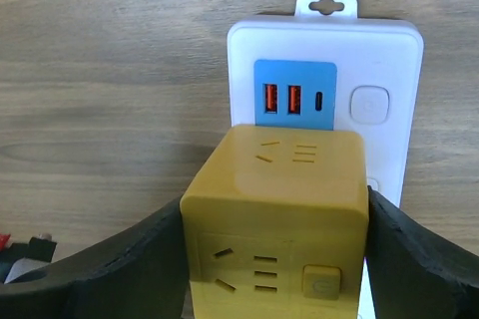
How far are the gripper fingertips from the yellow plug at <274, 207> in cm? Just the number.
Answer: 3.3
